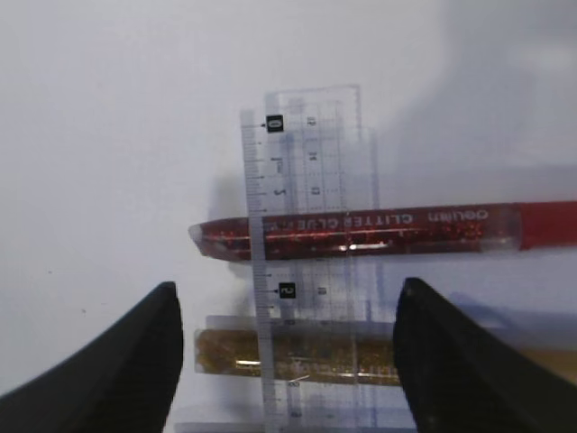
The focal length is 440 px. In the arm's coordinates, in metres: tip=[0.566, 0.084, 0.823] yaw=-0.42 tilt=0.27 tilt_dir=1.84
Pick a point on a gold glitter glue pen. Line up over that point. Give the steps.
Gold glitter glue pen: pixel (343, 357)
Spot straight below the gripper: (294, 269)
Error right in the picture: about 0.015 m
Error up in the picture: about -0.028 m
Picture right, in the arm's axes = (cos(yaw), sin(yaw)) = (cos(-0.42), sin(-0.42)) = (0.913, -0.408)
Picture up, in the arm's axes = (-sin(yaw), cos(yaw)) = (0.408, 0.913)
Move = error right * picture right + error up * picture up = 0.015 * (0.913, -0.408) + (-0.028) * (0.408, 0.913) = (0.002, -0.032) m
New position = tip + move = (0.566, 0.084) + (0.002, -0.032) = (0.568, 0.052) m
Distance to move = sqrt(0.002^2 + (-0.032)^2) = 0.032 m
Lined up to begin with (within 0.02 m)? 0.032 >= 0.02, so no
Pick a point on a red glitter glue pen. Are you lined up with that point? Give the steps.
Red glitter glue pen: pixel (380, 230)
Spot straight below the gripper: (294, 269)
Error right in the picture: about 0.025 m
Error up in the picture: about 0.013 m
Picture right, in the arm's axes = (cos(yaw), sin(yaw)) = (cos(-0.42), sin(-0.42)) = (0.913, -0.408)
Picture up, in the arm's axes = (-sin(yaw), cos(yaw)) = (0.408, 0.913)
Move = error right * picture right + error up * picture up = 0.025 * (0.913, -0.408) + 0.013 * (0.408, 0.913) = (0.028, 0.002) m
New position = tip + move = (0.566, 0.084) + (0.028, 0.002) = (0.594, 0.086) m
Distance to move = sqrt(0.028^2 + 0.002^2) = 0.028 m
Lined up (within 0.02 m)? 0.028 >= 0.02, so no
